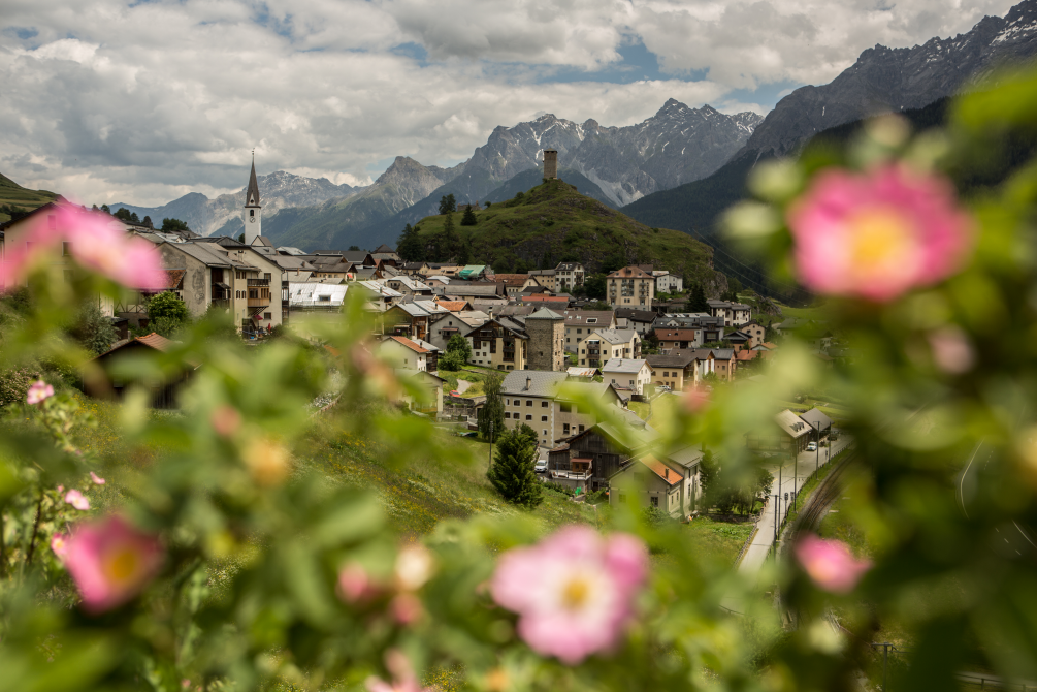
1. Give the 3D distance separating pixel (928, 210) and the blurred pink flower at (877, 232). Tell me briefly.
Pixel (928, 210) and the blurred pink flower at (877, 232) are 15 millimeters apart.
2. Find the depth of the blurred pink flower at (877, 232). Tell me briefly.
The blurred pink flower at (877, 232) is at a depth of 194 millimeters.
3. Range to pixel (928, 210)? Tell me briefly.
Relative to the camera, pixel (928, 210) sits at a depth of 194 millimeters.
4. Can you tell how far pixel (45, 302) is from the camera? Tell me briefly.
The estimated depth of pixel (45, 302) from the camera is 199 millimeters.
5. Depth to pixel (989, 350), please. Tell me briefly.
Relative to the camera, pixel (989, 350) sits at a depth of 194 millimeters.
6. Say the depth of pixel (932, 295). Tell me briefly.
Looking through the camera, pixel (932, 295) is about 194 millimeters away.
